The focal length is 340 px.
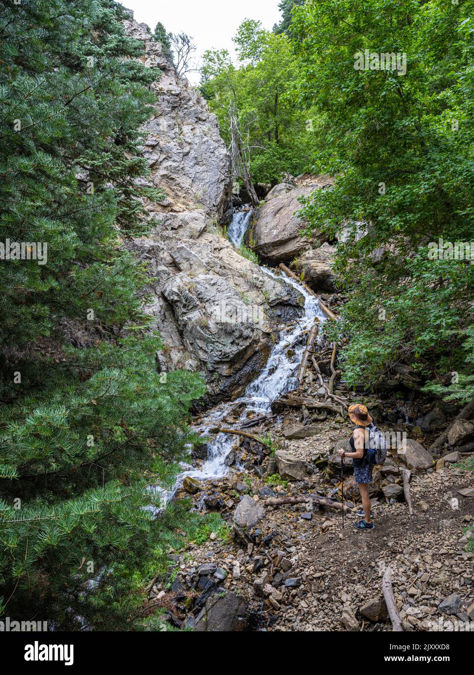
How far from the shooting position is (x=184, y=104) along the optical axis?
19.7 metres

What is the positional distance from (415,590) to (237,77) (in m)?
31.7

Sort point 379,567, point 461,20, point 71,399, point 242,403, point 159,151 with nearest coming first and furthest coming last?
point 71,399, point 379,567, point 461,20, point 242,403, point 159,151

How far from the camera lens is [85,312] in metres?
4.05

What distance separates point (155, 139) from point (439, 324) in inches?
680

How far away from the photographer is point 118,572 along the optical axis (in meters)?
2.81

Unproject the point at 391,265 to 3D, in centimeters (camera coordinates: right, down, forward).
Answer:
(353, -166, 777)

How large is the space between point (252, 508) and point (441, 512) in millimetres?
3124

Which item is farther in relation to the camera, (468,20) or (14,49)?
(468,20)

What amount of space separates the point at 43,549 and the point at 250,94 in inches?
1158

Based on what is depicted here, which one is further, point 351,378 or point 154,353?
point 351,378

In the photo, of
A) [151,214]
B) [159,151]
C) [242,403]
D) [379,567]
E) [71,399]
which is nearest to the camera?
[71,399]

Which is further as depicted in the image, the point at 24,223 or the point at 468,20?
the point at 468,20

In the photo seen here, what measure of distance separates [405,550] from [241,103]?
28682mm

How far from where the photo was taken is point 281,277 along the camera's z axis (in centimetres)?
1634

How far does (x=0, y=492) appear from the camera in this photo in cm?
269

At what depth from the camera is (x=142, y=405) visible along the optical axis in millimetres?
3242

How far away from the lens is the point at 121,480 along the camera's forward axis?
3.44m

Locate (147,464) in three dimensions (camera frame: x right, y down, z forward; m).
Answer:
(-0.94, 1.32, 3.53)

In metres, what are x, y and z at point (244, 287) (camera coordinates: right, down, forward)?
(0.33, -2.12, 14.41)

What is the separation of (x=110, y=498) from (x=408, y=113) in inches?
358

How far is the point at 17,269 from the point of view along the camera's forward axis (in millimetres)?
3088

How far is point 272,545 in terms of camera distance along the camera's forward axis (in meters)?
5.70
